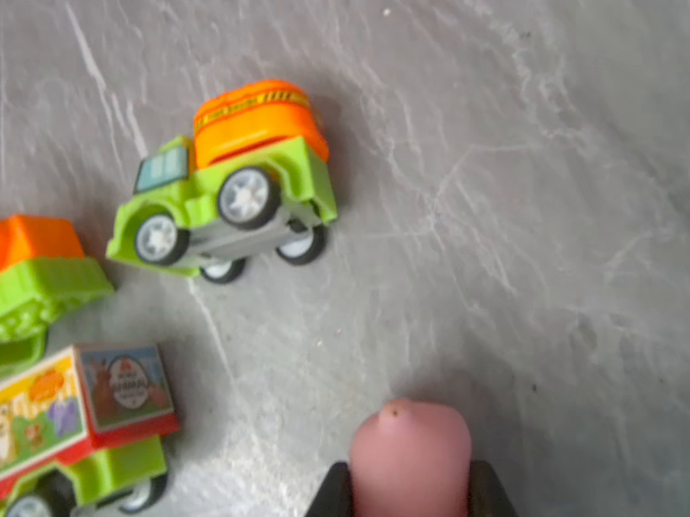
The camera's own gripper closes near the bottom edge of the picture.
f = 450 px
range to the small pink pig at (409,507) from gripper tips: 0.011m.
